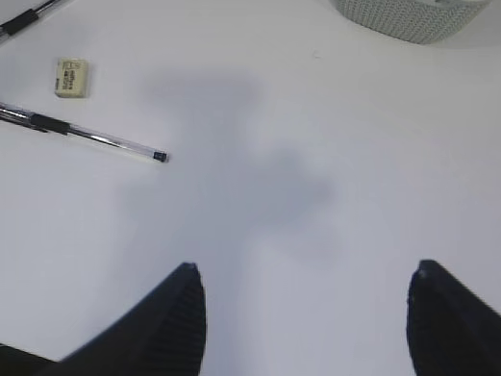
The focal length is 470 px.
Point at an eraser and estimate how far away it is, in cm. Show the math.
Location: (71, 78)
Edges: (70, 97), (72, 58)
Span in the image = sqrt((72 - 70)^2 + (97 - 58)^2) = 39 px
Real span: about 3.5 cm
Distance = focal length * real span / span in the image = 470 * 3.5 / 39 = 42.2 cm
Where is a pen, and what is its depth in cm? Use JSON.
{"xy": [17, 116], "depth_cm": 39.5}
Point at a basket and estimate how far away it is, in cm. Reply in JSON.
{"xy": [402, 15], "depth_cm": 41.5}
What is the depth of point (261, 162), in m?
0.41
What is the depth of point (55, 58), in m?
0.42
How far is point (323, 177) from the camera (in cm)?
41.7
